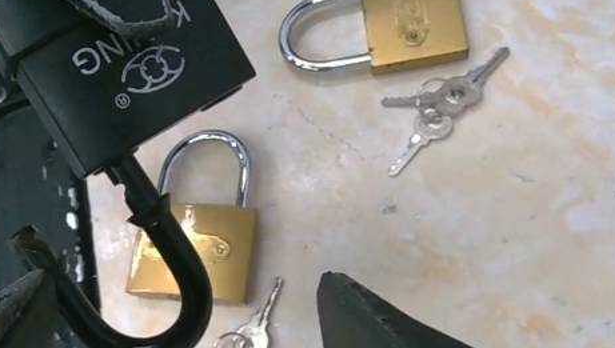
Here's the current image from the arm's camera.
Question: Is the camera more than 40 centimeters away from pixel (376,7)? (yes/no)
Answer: no

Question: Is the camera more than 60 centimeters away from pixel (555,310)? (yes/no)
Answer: no

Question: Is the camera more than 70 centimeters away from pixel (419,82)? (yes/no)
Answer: no

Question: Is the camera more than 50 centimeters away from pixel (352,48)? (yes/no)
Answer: no

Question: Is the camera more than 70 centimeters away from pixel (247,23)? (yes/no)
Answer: no

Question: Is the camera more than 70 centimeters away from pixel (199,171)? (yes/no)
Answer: no

